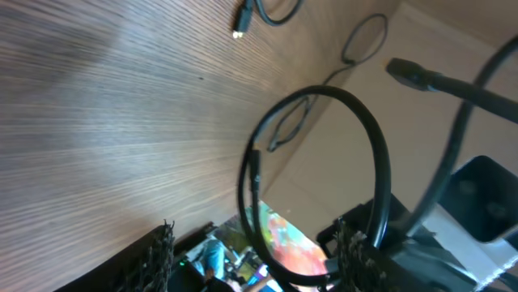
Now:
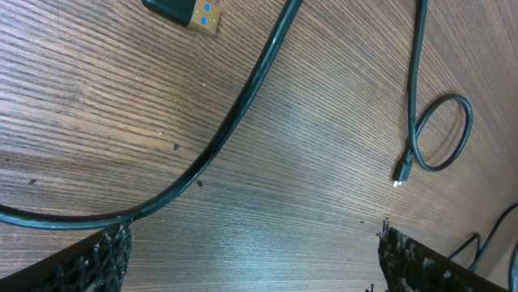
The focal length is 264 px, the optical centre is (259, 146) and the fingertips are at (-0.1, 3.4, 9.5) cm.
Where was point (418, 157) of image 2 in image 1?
[259, 7]
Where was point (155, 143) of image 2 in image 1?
out of view
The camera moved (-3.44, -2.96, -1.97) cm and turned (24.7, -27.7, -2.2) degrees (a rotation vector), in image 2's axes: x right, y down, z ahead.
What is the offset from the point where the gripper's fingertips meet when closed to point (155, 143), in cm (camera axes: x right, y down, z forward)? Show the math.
In image 1: out of view, so can't triangulate
Depth by eye ≈ 13.3 cm
Right of the camera = (x − centre x) × depth ÷ focal length = (155 − 259) × 13.3 ÷ 264 = -5.2 cm
Down from the camera = (y − centre y) × depth ÷ focal length = (143 − 146) × 13.3 ÷ 264 = -0.2 cm
Offset = (right, down, depth) − fingertips = (-5.2, -0.2, 13.3) − (-0.1, 3.4, 9.5) = (-5.1, -3.6, 3.8) cm
Between the fingers? no
